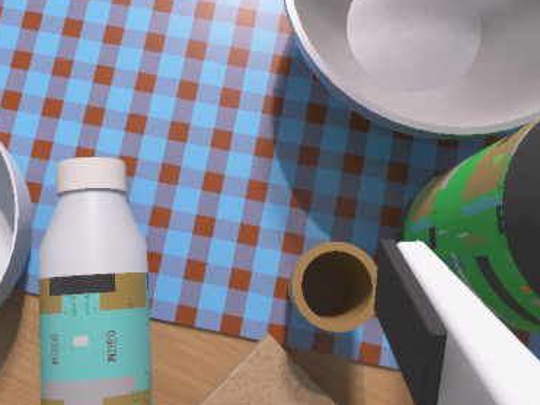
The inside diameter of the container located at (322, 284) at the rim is 3 cm.
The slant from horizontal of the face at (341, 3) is 42°.
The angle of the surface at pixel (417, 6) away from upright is 90°.
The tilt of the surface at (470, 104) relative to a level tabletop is 49°.
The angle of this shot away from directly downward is 8°.
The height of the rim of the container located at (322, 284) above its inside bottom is 5 cm.
